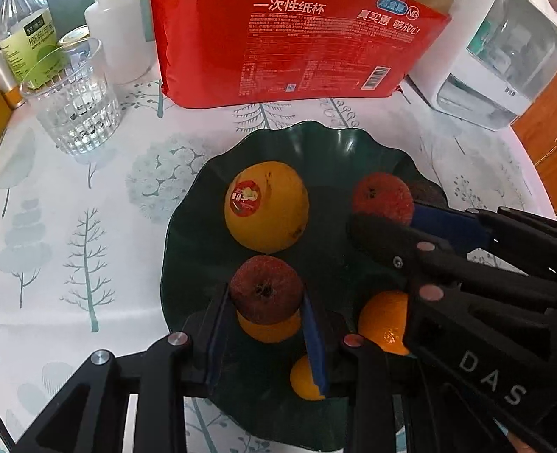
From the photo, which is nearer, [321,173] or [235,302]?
[235,302]

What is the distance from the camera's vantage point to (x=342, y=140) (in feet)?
0.687

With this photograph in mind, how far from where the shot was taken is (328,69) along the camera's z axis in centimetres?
21.4

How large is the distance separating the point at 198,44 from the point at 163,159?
0.324 feet

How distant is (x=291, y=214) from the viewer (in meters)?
0.143

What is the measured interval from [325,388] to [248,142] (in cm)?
16.7

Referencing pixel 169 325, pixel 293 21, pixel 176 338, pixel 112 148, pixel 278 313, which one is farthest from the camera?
pixel 112 148

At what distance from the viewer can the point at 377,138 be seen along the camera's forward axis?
252 millimetres

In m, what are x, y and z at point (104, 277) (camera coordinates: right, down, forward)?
(-0.122, 0.037, 0.153)

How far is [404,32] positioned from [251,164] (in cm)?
19.7

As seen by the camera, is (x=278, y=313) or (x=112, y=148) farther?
(x=112, y=148)

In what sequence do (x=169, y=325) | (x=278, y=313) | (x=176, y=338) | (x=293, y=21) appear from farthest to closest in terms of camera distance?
(x=293, y=21)
(x=169, y=325)
(x=278, y=313)
(x=176, y=338)

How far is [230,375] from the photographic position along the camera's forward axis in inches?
5.15

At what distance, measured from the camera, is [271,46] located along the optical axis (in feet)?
0.559

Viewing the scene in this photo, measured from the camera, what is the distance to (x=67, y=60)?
0.176 m

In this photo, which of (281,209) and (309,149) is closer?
(281,209)

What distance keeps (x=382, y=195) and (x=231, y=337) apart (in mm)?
115

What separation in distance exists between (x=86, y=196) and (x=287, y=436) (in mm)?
229

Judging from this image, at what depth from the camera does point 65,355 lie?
123 mm

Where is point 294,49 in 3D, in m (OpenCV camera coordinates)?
(0.016, -0.145, 0.179)

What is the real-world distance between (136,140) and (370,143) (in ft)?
0.684

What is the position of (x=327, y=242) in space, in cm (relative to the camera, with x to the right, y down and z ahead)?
(3.5, 1.1, 18.6)

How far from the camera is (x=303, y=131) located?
20.1cm
